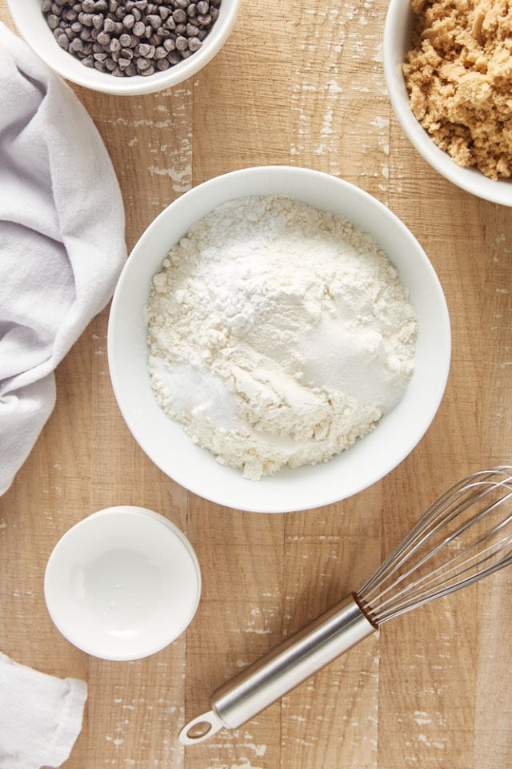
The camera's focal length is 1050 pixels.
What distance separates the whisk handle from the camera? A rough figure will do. The camera is 63 cm from the whisk handle.
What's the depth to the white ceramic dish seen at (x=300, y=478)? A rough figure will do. Looks like 61 cm.
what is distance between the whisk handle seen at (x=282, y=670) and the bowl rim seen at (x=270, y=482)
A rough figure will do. approx 12 cm
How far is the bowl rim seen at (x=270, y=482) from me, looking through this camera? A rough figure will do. 61 cm or so.
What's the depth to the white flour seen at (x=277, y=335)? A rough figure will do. 57 cm, roughly.
